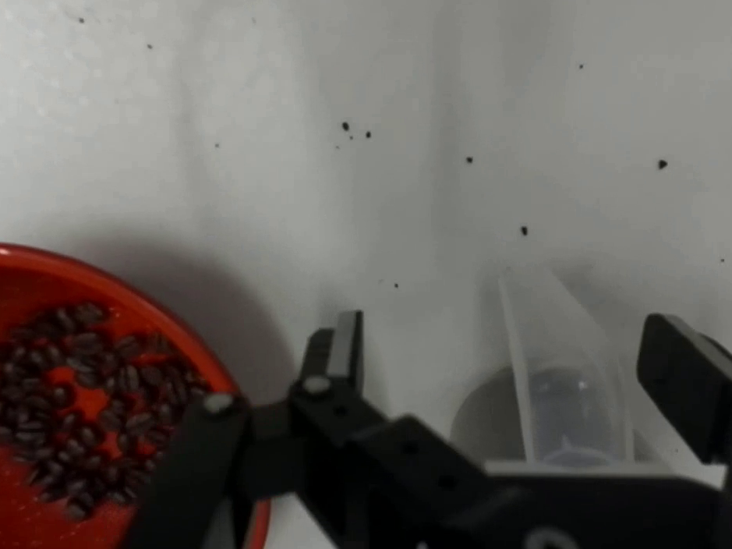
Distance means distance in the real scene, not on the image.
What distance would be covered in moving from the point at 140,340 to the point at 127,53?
0.374 feet

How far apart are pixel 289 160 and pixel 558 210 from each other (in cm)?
10.5

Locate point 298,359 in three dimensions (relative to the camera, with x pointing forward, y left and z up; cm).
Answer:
(24.5, 2.8, -3.6)

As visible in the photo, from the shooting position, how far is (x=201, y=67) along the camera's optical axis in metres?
0.212

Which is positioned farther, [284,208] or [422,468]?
[284,208]

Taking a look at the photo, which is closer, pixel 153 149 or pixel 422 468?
pixel 422 468

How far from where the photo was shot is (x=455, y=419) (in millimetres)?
248

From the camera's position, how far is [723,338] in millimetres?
227

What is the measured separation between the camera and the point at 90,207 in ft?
0.762

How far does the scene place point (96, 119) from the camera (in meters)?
0.221

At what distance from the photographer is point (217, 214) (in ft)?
0.751

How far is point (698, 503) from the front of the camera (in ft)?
0.284

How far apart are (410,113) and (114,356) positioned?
0.525 ft

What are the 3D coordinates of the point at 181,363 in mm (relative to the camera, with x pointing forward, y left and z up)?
(247, 78, -38)

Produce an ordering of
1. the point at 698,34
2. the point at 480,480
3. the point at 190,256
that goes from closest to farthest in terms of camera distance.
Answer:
the point at 480,480, the point at 698,34, the point at 190,256

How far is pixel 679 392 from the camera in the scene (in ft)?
0.454

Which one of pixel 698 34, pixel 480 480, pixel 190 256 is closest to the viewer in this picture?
pixel 480 480

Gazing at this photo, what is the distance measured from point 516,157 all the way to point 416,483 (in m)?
0.155

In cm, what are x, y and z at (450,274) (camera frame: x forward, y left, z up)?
(22.8, -3.4, 0.0)

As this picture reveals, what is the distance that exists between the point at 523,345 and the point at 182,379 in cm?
14.3

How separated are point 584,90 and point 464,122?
44mm

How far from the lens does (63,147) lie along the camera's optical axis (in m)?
0.226
